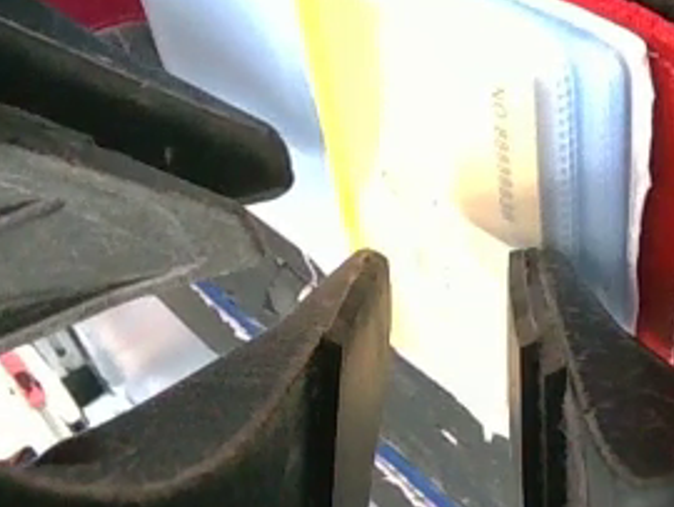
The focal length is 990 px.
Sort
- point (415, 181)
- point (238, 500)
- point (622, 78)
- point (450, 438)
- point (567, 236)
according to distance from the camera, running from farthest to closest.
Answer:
1. point (450, 438)
2. point (415, 181)
3. point (567, 236)
4. point (622, 78)
5. point (238, 500)

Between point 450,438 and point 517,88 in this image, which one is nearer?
point 517,88

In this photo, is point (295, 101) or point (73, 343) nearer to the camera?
point (295, 101)

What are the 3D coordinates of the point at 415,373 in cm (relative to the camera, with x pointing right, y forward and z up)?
(2.1, 26.5, -3.1)

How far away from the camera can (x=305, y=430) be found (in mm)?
91

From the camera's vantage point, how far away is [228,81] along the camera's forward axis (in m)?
0.214

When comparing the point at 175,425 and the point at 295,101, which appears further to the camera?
the point at 295,101

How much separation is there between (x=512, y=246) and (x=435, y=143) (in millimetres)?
20

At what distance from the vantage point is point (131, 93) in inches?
7.50

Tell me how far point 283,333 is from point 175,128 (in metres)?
0.091

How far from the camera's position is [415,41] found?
0.472ft

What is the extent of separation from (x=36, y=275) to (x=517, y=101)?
10.1cm

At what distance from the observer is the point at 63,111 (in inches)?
7.65

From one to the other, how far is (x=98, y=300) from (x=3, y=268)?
0.058 ft

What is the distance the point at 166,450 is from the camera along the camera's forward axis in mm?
79

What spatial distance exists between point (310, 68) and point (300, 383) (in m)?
0.091

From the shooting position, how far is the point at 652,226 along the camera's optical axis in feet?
0.421

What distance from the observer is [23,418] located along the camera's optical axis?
1460 mm

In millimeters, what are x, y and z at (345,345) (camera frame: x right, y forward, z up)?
(1, 110, -10)

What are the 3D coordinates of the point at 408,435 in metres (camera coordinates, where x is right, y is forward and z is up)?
(0.022, 0.302, -0.054)

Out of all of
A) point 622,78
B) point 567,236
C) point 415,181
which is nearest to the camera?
point 622,78

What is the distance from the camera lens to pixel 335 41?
0.163 m

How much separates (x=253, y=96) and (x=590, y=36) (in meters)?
0.103
